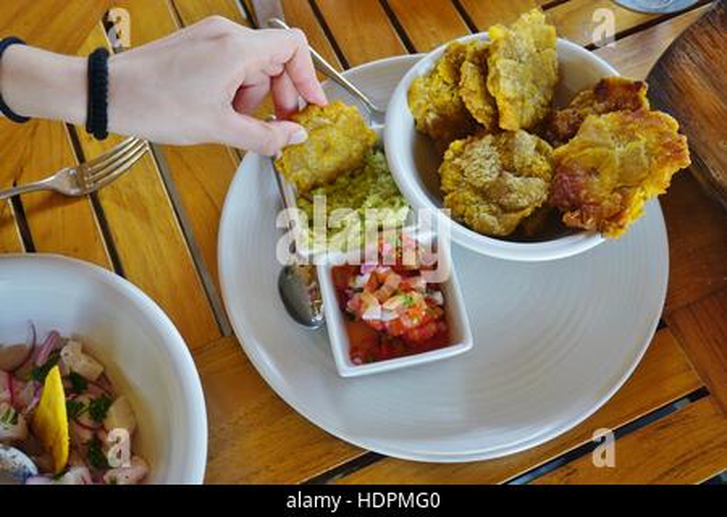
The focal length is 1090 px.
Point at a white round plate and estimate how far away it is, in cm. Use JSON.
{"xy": [508, 315], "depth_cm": 72.1}
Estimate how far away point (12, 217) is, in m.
0.762
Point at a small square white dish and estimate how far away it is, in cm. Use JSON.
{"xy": [406, 361], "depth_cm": 67.8}
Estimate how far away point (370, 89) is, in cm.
79.2
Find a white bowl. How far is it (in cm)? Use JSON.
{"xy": [427, 160], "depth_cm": 72.1}
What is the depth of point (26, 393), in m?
0.683
